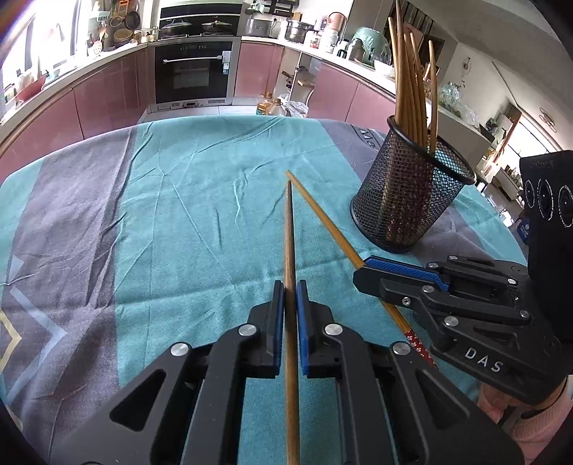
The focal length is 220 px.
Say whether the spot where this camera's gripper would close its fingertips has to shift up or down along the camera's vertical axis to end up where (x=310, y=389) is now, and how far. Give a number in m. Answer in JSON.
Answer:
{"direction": "down", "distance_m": 0.052}

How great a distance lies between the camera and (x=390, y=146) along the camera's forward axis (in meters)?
0.137

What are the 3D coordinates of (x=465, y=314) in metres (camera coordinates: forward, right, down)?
(0.070, 0.080, 0.038)

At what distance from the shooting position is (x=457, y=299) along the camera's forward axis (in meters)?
0.079

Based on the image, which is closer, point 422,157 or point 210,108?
point 422,157

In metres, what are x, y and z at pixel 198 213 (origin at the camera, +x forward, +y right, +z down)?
(0.157, -0.068, -0.014)

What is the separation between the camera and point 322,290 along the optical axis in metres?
0.139

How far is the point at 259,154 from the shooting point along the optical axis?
21.8cm

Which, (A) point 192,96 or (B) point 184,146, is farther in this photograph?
(A) point 192,96

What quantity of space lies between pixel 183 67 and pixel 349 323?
2.229 meters

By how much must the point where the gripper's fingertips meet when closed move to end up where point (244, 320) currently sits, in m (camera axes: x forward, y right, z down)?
(-0.014, -0.025, 0.016)

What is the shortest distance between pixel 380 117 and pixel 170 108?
1.971 m

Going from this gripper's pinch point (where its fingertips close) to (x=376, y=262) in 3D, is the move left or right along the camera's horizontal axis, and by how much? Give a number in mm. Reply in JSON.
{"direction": "right", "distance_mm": 55}

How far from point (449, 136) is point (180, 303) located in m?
0.821

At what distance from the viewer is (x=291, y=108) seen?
1359 mm

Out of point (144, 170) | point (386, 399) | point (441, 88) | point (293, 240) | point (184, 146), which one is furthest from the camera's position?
point (441, 88)

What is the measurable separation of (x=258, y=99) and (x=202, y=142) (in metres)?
2.137

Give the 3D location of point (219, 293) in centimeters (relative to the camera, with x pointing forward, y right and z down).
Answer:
(12.3, -4.1, 3.7)

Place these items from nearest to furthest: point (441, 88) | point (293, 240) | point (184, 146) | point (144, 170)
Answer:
point (293, 240) → point (144, 170) → point (184, 146) → point (441, 88)

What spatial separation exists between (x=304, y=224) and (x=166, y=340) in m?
0.127

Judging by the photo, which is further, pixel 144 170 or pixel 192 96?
pixel 192 96

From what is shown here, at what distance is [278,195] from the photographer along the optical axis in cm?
18.6

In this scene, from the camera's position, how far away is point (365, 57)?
3.466ft

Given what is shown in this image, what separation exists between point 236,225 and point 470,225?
12.24 inches

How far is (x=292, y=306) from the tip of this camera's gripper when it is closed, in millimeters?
24

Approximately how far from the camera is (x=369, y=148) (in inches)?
10.82

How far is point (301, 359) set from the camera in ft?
0.220
